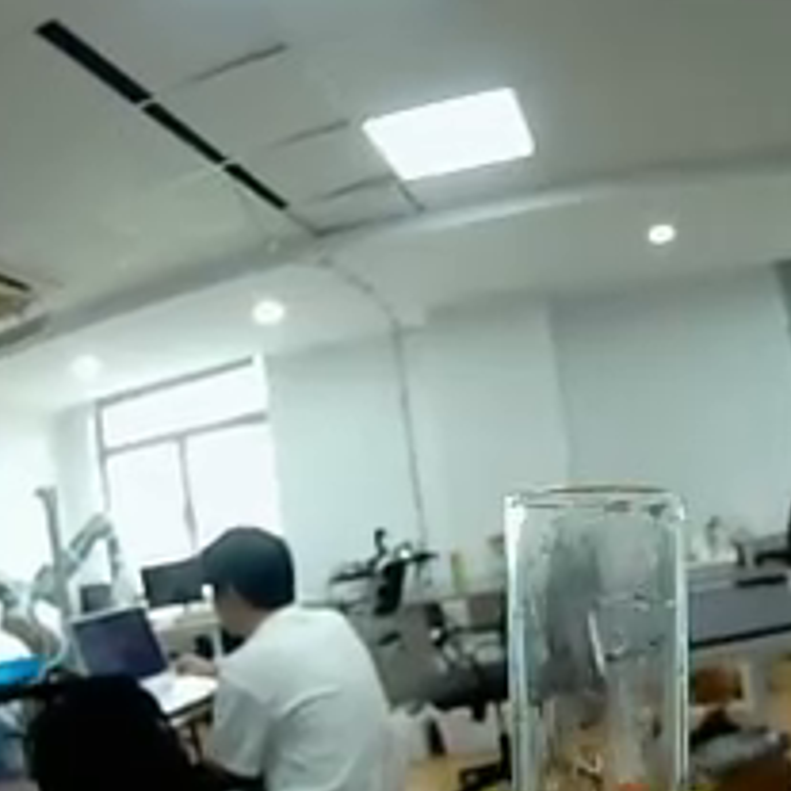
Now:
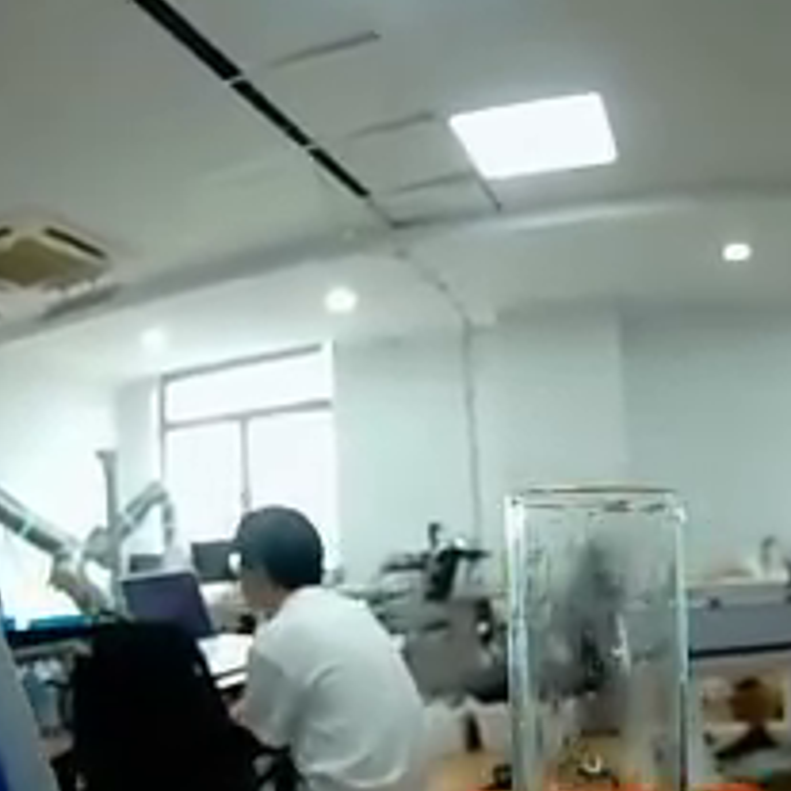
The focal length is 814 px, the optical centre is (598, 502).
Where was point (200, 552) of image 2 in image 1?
[152, 577]
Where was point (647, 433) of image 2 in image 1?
[585, 422]
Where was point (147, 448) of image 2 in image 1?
[87, 477]
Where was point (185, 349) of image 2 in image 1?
[117, 373]
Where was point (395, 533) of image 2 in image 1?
[341, 542]
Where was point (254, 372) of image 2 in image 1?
[187, 391]
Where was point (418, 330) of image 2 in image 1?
[348, 336]
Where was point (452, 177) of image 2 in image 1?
[371, 182]
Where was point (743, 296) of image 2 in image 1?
[671, 276]
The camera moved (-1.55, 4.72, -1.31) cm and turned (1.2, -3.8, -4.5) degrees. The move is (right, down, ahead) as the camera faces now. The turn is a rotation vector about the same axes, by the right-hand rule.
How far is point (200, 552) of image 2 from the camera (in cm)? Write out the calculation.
Match in image 1: (152, 577)
Lens distortion: too large to triangulate
Depth ≈ 549.1 cm
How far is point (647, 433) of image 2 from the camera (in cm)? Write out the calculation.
Match in image 1: (585, 422)
Lens distortion: small
Corrected for the turn = (585, 422) rotated by (-1.2, 3.8, 4.5) degrees = (645, 440)
Shift in y = 440 − 433 = 7 px, too small to triangulate
Depth ≈ 522.2 cm
